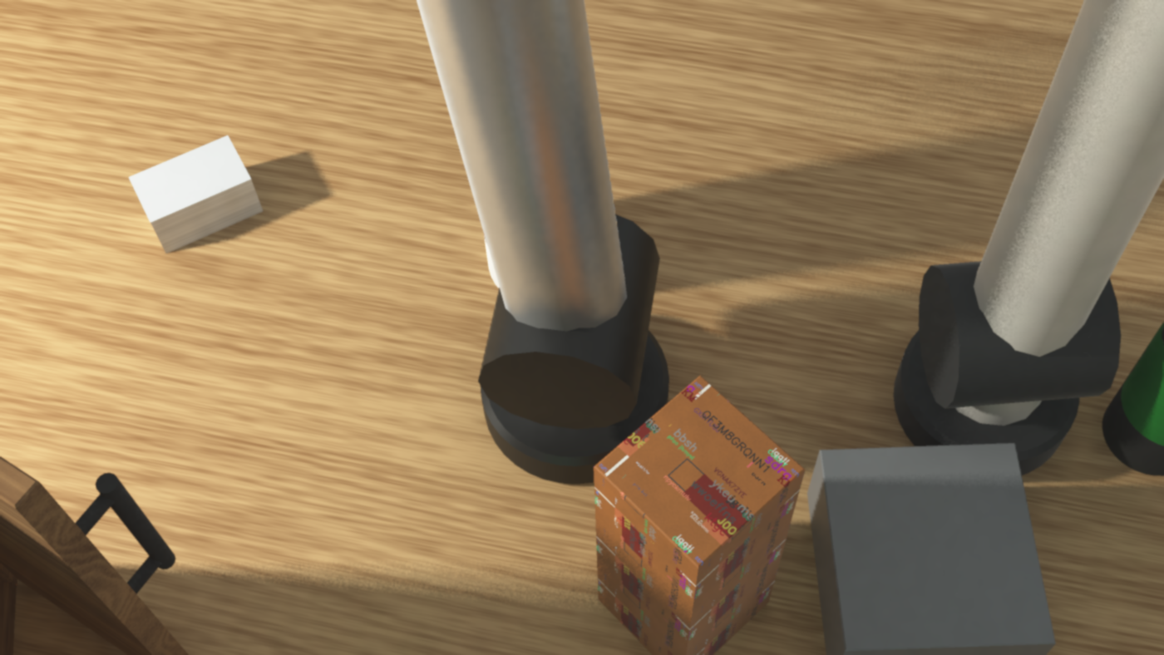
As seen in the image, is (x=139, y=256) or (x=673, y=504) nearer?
(x=673, y=504)

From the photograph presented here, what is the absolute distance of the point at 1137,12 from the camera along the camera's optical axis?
0.570m

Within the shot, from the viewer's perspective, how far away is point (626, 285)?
0.798 m

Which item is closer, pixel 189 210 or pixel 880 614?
pixel 880 614

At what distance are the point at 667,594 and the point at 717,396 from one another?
0.355ft

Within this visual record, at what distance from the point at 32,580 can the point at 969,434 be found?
21.91 inches

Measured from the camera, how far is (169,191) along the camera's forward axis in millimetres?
962

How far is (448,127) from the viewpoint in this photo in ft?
3.388

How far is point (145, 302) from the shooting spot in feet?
3.157

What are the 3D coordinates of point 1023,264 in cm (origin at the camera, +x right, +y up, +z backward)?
(22.7, 3.2, -72.9)

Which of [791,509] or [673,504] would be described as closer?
[673,504]

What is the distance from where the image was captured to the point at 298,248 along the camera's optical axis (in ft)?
3.222

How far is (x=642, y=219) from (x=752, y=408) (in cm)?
16.4

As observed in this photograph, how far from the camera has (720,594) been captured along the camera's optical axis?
732 millimetres

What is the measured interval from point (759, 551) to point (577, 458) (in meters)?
0.164

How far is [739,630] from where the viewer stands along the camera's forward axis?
838 millimetres

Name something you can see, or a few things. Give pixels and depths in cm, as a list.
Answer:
- box (692, 523): 66.8 cm

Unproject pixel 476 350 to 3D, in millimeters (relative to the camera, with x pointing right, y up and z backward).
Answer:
(-70, -15, -938)
